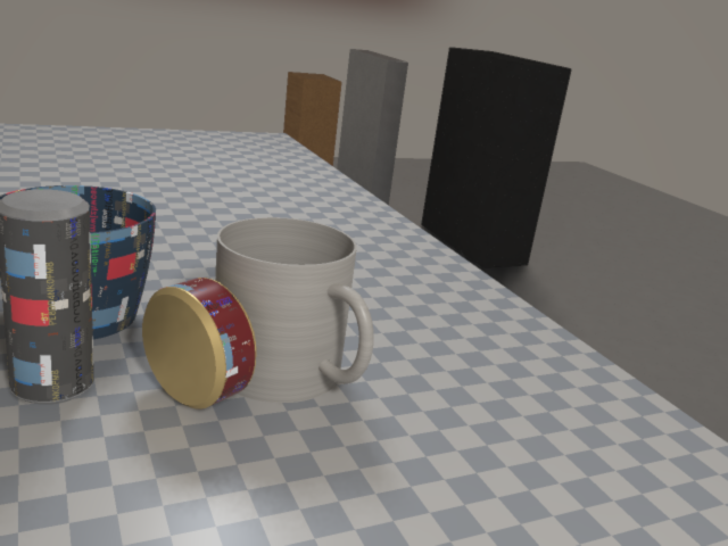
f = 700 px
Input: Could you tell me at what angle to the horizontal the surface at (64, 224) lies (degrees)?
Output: Approx. 89 deg.
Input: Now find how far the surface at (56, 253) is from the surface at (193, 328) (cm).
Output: Approx. 9.4 cm.
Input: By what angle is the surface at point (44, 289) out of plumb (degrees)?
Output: Approx. 0 deg.
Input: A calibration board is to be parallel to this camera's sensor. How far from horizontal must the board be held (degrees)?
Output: Approx. 68 deg.
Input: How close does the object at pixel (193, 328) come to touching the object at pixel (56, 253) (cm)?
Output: Approx. 3.2 cm.
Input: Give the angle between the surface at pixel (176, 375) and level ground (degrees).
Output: Approx. 90 deg.
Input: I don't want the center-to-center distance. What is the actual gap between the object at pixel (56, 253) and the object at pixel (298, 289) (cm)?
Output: Approx. 8.2 cm.
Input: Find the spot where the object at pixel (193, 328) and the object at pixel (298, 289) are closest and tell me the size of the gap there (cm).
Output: Approx. 0.4 cm.
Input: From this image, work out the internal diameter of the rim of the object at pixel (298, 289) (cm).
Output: Approx. 9.6 cm.
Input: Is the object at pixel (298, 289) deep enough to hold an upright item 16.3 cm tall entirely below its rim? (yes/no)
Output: No.
